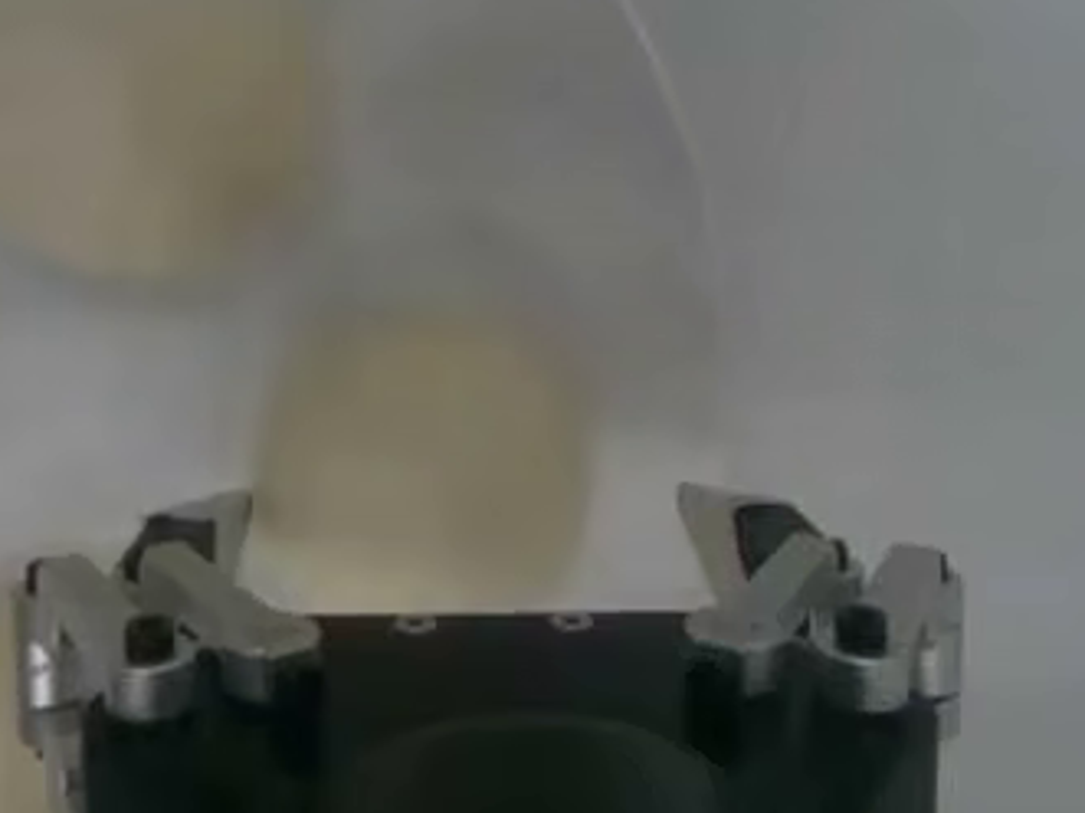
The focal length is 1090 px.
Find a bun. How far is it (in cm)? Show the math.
Pixel: (427, 447)
Edges: (260, 458), (588, 458)
Span in pixels = 588 − 260 = 328 px
Actual span ≈ 8.1 cm
Depth = focal length × actual span ÷ span in pixels = 1090 × 8.1 ÷ 328 = 26.9 cm
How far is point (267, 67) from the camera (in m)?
0.244
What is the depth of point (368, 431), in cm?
25.5
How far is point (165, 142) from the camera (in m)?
0.238
